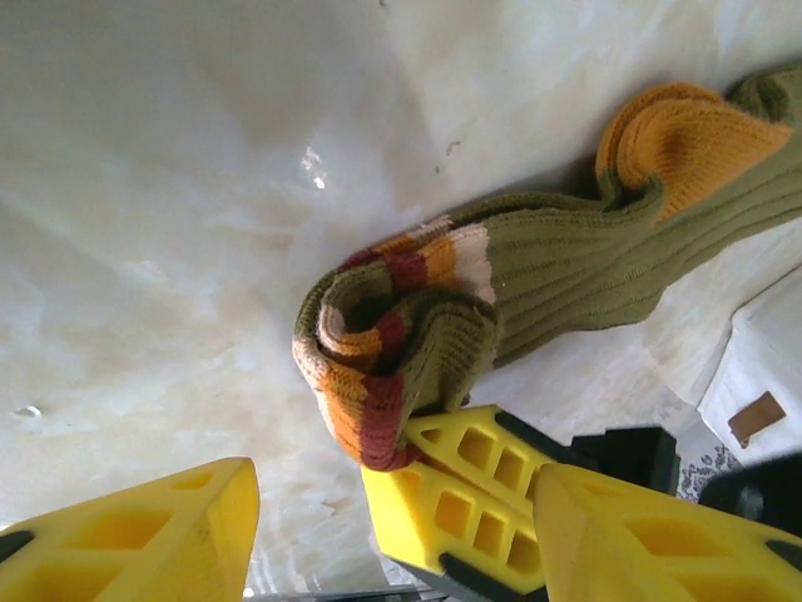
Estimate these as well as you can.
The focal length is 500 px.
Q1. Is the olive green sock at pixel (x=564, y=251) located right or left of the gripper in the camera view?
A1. Right.

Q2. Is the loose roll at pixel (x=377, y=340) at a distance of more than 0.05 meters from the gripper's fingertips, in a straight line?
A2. No.

